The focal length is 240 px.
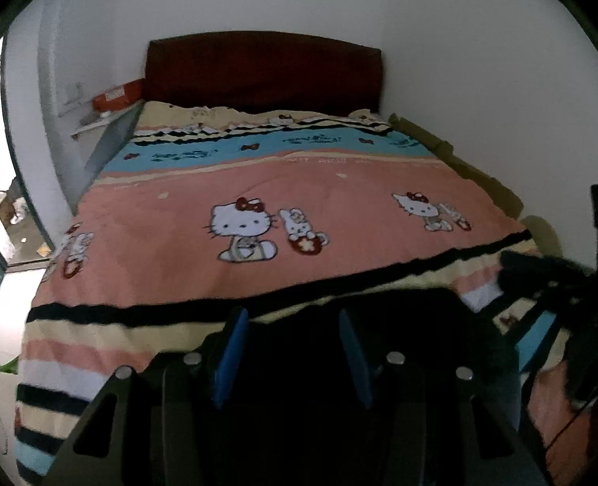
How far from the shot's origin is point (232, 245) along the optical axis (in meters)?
0.458

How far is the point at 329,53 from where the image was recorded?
3.638 feet

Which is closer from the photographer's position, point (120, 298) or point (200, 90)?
point (120, 298)

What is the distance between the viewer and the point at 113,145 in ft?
2.926

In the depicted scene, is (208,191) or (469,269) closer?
(469,269)

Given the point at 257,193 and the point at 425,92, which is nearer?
the point at 257,193

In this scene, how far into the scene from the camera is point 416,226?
0.597 meters

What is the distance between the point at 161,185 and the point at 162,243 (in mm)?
275

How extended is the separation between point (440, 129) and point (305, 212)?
0.969 metres

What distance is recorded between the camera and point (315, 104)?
1280 mm

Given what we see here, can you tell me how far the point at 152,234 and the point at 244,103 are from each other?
41.20 inches

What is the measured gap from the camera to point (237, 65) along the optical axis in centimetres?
102.5

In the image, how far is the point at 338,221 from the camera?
1.880 ft

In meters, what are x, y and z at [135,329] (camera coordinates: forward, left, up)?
(0.278, 0.241, -0.127)

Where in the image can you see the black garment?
(377, 338)

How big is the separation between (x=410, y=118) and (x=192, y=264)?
54.60 inches

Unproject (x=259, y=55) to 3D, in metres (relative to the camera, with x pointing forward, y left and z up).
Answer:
(1.025, 0.212, 1.041)

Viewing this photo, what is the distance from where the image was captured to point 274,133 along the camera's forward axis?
982 millimetres
